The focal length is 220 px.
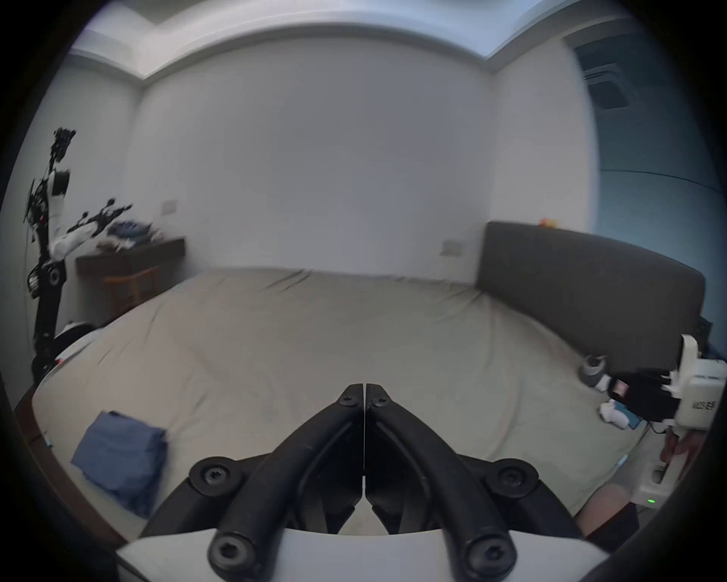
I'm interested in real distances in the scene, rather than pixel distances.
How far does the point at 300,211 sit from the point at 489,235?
1.28 m

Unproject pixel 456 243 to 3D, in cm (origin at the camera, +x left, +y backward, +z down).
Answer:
(-66.9, -144.3, -35.4)

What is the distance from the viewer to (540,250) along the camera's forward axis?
0.86 m

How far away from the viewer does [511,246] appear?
3.576 ft

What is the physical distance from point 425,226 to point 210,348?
1.37 meters

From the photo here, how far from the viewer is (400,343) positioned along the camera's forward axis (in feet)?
2.20

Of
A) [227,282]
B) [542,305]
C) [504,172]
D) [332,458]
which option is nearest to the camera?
[332,458]

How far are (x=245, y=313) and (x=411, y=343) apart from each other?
0.61 m

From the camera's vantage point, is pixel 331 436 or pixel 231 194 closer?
pixel 331 436

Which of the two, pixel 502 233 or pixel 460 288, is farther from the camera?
pixel 460 288

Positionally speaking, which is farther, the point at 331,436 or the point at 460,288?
the point at 460,288

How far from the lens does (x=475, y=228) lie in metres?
1.42

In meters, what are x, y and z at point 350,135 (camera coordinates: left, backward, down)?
(0.084, -1.133, -0.990)

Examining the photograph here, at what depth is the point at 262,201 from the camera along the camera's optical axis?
1.21 meters

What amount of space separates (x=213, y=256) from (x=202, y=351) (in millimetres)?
1097

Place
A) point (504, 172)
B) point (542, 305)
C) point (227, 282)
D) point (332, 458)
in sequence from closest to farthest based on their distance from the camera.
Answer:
point (332, 458)
point (542, 305)
point (227, 282)
point (504, 172)

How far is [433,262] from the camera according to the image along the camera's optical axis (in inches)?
58.12

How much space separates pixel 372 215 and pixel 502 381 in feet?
3.83

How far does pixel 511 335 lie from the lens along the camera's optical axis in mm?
775

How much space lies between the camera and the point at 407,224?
1369 millimetres

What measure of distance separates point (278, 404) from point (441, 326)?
0.65 metres

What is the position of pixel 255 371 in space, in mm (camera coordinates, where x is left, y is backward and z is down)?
(268, -464, 194)

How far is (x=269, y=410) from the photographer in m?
0.36
